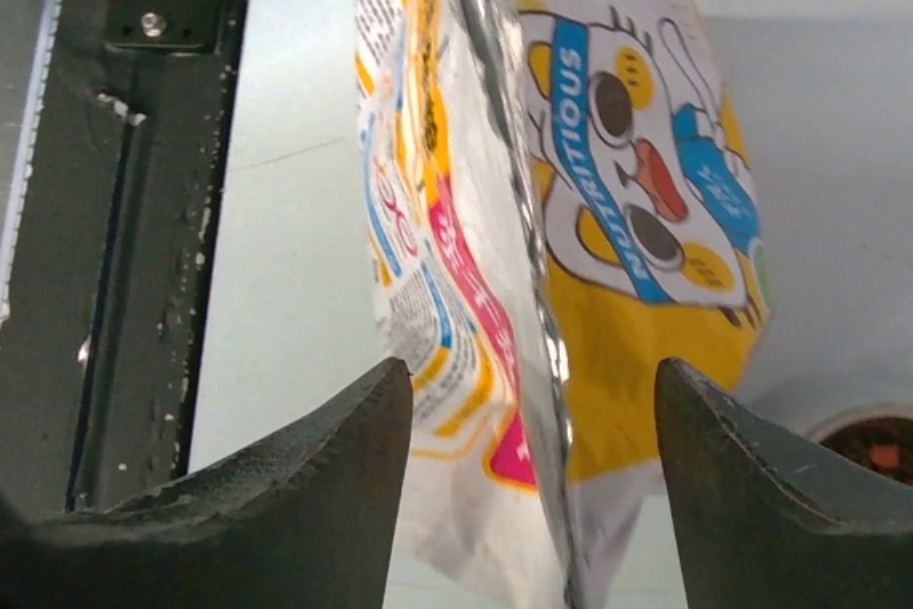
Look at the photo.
In the left-right direction, how far is the bag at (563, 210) from the fingers (centimetres)? Round it. -> right: 1
If the hand keeps moving straight where it points, how far until the fingertips are level with the bag (centimetres)? Round it. Leave out the unit. -> 6
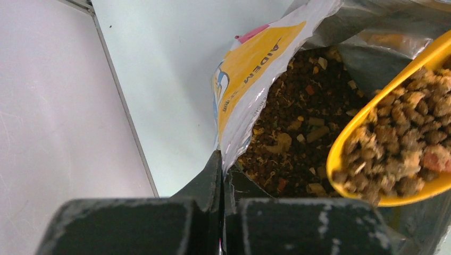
In the left-right direction, how far is the yellow scoop from the fingers (centimetres)? Round it. -> right: 10
If the hand keeps moving straight where it points, how far until the fingertips are level with the yellow scoop (centimetres)? Round it. Leave out the unit. -> 1
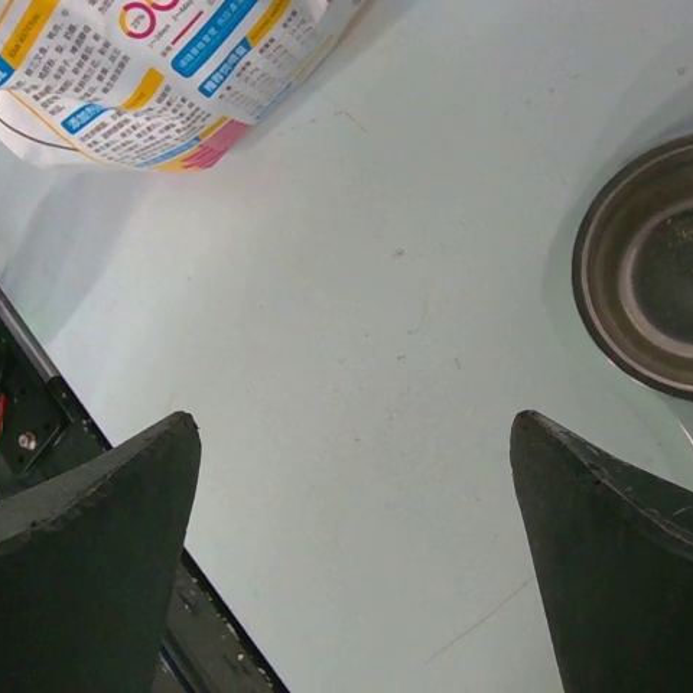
In the left-right direction, how far is the bag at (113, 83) from the fingers (centimetres)? Round it. -> left: 12
If the hand keeps moving straight where it points, how far until the fingertips are level with the bag (centimetres)? Round it. Leave out the unit. -> 23
